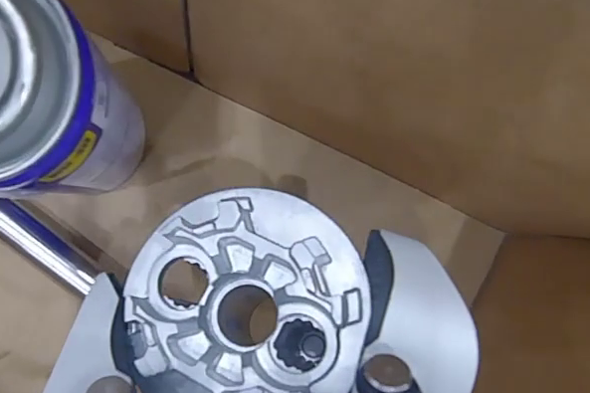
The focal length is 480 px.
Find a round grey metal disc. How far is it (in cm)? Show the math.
Location: (224, 382)
Edge pixels: (124, 317), (368, 317)
Span in the image = 368 - 124 = 244 px
True span ≈ 5.4 cm
Distance from the camera = focal length · true span / span in the image = 480 · 5.4 / 244 = 10.6 cm
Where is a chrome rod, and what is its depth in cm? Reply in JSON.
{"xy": [30, 233], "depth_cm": 17.5}
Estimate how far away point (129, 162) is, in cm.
16.1
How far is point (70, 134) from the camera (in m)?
0.099
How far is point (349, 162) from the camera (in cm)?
19.6
